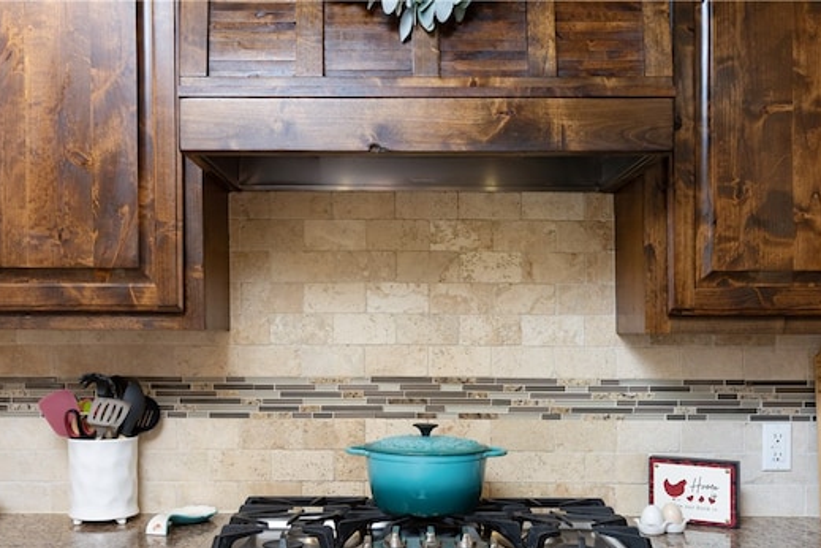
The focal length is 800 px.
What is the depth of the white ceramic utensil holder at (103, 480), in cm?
198.5
